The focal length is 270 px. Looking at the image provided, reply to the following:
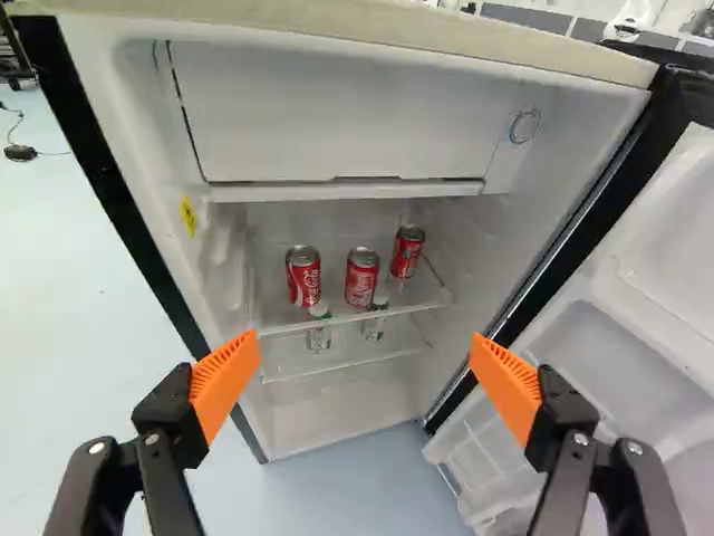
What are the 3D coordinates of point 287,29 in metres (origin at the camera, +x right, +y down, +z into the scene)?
(-0.045, -0.138, 0.141)

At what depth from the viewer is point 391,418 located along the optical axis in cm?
72.4

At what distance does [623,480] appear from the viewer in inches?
3.63

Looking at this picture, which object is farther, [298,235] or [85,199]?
[85,199]

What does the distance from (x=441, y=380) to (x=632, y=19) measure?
2.671m

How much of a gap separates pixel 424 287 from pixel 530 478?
377mm

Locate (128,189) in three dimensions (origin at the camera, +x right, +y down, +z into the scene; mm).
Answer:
(-165, -63, 177)

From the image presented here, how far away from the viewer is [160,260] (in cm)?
21.8

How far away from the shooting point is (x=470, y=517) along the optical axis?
54.4cm

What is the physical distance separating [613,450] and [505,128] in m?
0.331

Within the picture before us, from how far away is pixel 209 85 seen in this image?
0.665 feet

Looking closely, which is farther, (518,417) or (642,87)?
(642,87)

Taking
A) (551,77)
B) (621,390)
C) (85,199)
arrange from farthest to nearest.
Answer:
(85,199), (621,390), (551,77)

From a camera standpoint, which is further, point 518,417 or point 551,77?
point 551,77

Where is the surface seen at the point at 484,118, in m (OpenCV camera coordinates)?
(0.129, -0.183, 0.295)

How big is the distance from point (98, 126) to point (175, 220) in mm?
73

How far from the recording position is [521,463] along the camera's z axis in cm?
39.8

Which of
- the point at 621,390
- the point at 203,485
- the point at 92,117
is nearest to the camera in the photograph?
the point at 92,117

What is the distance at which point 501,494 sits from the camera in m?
0.446

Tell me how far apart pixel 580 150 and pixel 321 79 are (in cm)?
28.2

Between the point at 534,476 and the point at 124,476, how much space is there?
485 millimetres

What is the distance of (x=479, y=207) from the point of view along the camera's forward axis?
438 mm

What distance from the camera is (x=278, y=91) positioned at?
0.219 meters
